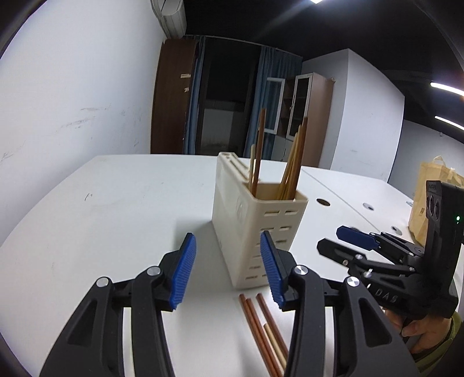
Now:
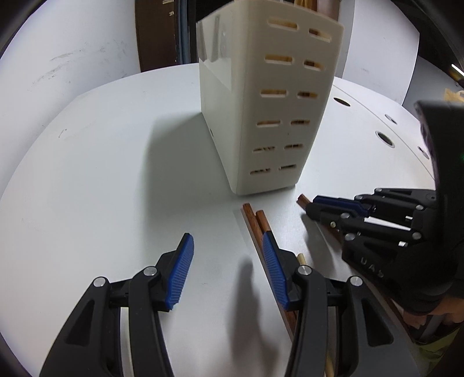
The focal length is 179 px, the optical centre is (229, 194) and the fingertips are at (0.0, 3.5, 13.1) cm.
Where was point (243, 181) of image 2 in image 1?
[243, 275]
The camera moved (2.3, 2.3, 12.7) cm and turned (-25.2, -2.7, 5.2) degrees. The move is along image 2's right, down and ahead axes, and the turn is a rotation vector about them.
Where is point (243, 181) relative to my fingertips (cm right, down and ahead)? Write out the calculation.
Match in image 1: (243, 275)
Lens distortion: too large to triangulate
Estimated depth ≈ 15.7 cm
Right of the camera = (x - centre x) * depth / focal length = (243 - 229) * 15.7 / 179 = 1.2 cm
Down from the camera = (y - centre y) * depth / focal length = (181 - 194) * 15.7 / 179 = -1.1 cm
Offset = (right, down, depth) - fingertips = (1.2, -1.1, 15.7) - (0.0, 3.5, 13.1) = (1.2, -4.6, 2.6) cm
Between the fingers? no
